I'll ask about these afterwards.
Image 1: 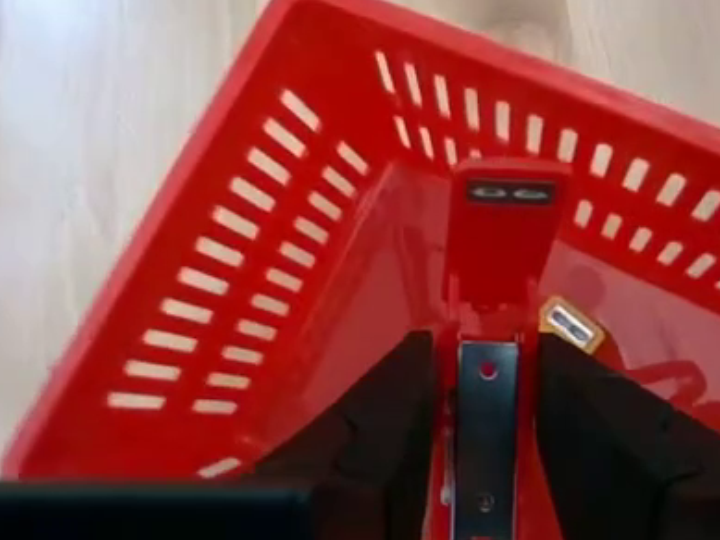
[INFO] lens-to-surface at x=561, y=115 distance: 10.5 centimeters
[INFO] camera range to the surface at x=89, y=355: 11.7 centimeters
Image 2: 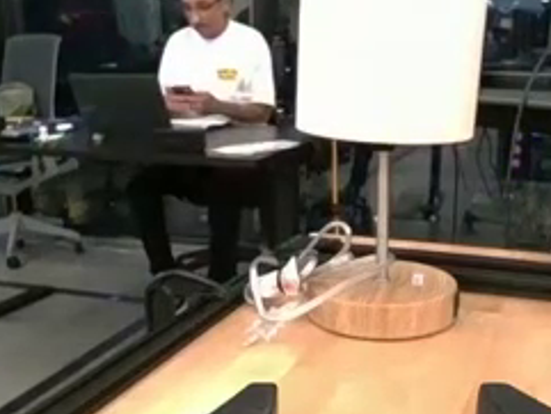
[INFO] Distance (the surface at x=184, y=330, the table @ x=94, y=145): 192.2 centimeters
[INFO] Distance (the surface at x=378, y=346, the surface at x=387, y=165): 16.2 centimeters
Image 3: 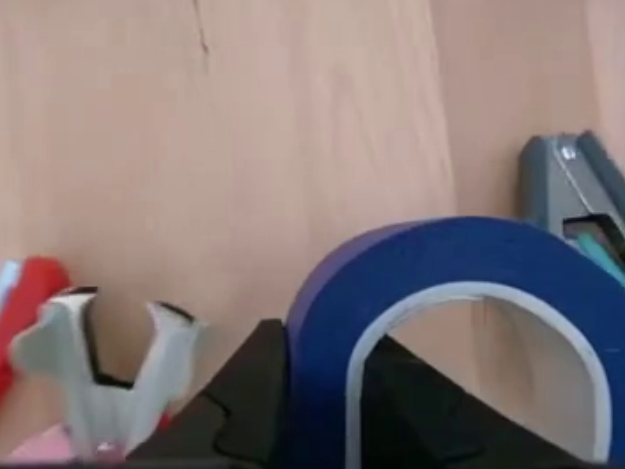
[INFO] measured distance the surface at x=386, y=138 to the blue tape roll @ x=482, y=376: 8.0 centimeters
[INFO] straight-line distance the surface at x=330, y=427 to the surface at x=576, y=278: 4.8 centimeters
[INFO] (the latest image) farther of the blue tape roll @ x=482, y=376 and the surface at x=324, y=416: The blue tape roll @ x=482, y=376
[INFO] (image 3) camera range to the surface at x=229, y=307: 18.0 centimeters
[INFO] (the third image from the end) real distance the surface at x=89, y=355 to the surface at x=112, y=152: 9.8 centimeters
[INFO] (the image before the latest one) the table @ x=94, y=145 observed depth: 247.2 centimeters
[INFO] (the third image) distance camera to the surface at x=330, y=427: 9.0 centimeters
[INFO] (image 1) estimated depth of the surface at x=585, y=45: 15.7 centimeters
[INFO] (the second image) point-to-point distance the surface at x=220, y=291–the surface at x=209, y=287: 1.2 centimeters
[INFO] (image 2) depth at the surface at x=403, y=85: 59.7 centimeters
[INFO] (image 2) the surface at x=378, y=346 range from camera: 62.8 centimeters
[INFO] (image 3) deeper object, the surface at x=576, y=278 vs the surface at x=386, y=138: The surface at x=386, y=138
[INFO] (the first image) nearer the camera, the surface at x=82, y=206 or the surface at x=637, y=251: The surface at x=637, y=251
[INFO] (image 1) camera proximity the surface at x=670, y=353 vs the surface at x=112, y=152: The surface at x=670, y=353
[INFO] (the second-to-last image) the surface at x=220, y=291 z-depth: 71.6 centimeters
